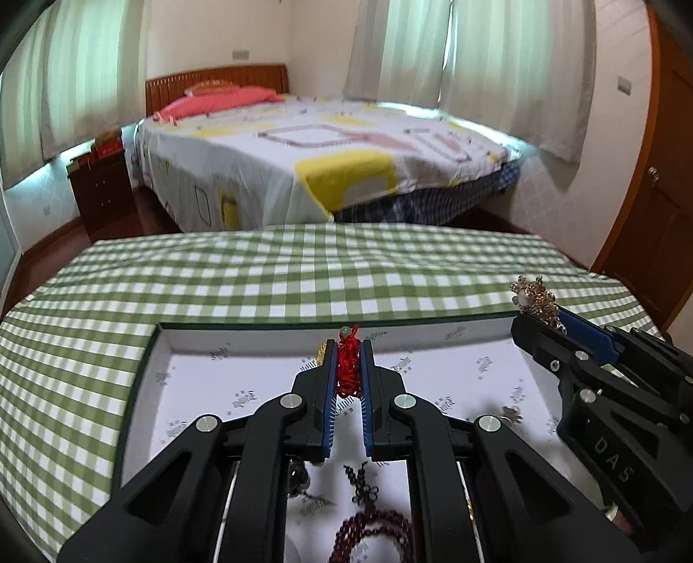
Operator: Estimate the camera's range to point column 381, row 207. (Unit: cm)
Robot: 50.7 cm.
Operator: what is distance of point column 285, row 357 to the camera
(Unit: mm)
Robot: 208 mm.
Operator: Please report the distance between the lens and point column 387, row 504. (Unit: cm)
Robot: 12.6 cm.
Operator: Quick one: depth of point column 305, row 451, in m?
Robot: 0.060 m.
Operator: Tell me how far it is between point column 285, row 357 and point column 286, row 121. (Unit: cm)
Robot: 78.9 cm.
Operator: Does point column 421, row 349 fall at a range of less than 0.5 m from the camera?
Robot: Yes.
